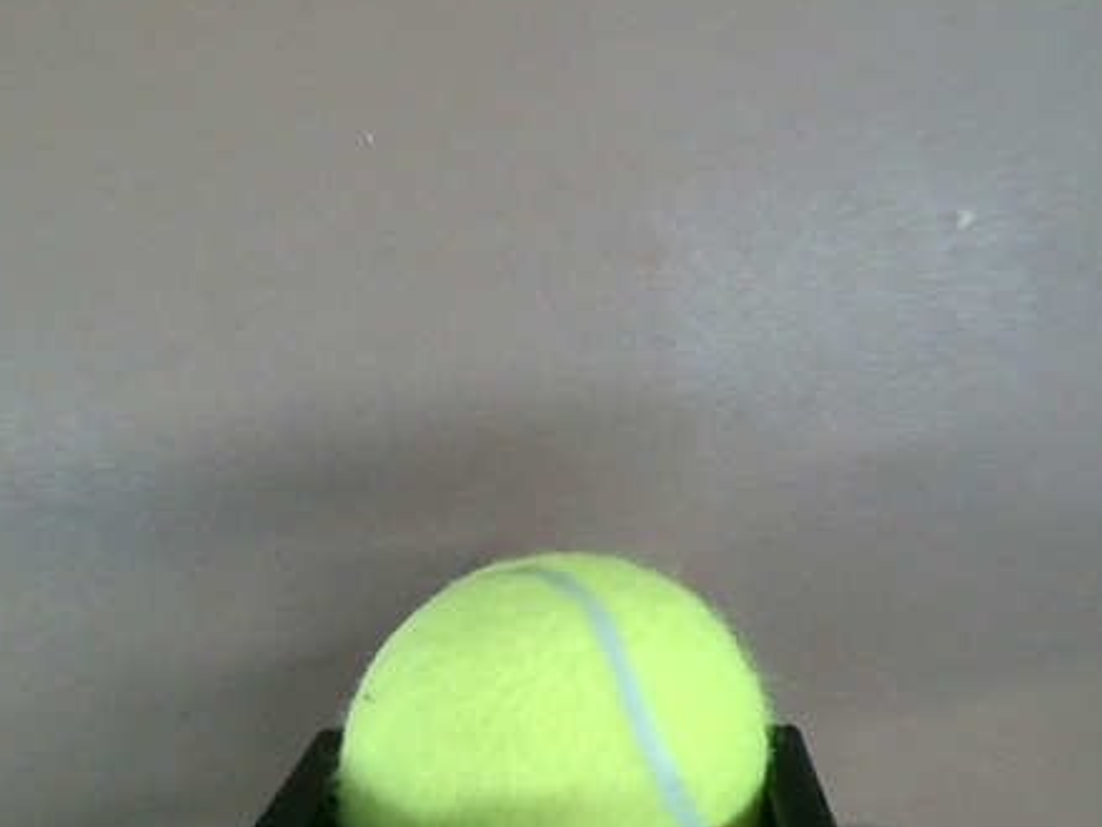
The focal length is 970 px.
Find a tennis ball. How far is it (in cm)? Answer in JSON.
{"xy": [552, 768], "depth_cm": 12.9}
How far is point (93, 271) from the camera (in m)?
0.247
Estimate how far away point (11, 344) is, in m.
0.248
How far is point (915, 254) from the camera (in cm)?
24.7
